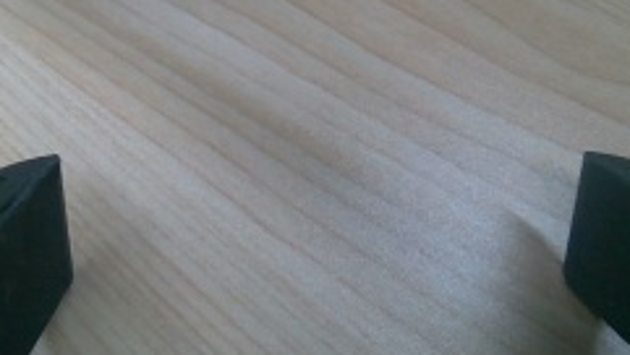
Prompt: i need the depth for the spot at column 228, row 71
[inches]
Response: 6.1 inches

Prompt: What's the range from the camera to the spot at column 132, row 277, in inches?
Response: 5.1 inches

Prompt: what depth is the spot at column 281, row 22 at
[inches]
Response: 6.4 inches

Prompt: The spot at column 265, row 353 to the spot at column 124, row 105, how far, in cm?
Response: 7.4 centimetres

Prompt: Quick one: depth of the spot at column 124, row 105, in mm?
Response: 148 millimetres

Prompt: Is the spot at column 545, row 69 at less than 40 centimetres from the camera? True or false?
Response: true

